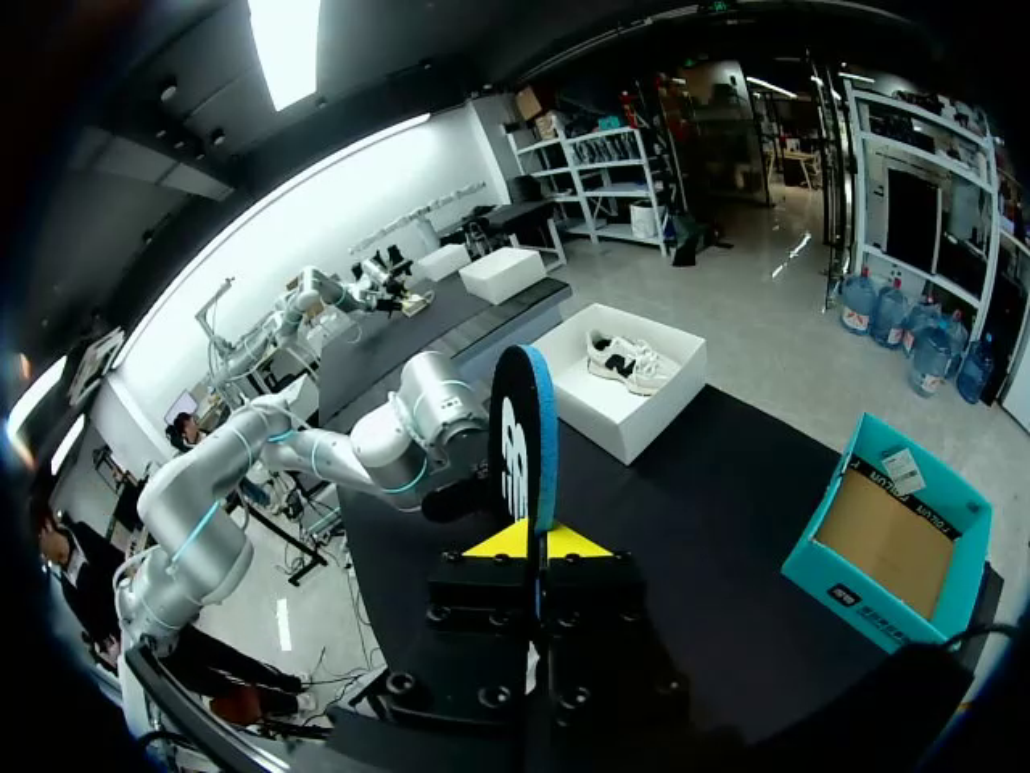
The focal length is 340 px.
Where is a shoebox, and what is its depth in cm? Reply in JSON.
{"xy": [634, 422], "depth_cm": 63.0}
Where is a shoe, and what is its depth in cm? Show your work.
Location: (617, 358)
Endpoints: (619, 379), (637, 340)
Size in pixels = √((637 - 619)² + (379 - 340)²) = 43 px
Actual size ≈ 11.3 cm
Distance = focal length · actual size / size in pixels = 340 · 11.3 / 43 = 89.3 cm
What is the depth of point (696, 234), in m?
2.944
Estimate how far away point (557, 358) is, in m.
0.952
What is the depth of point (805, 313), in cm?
193.8
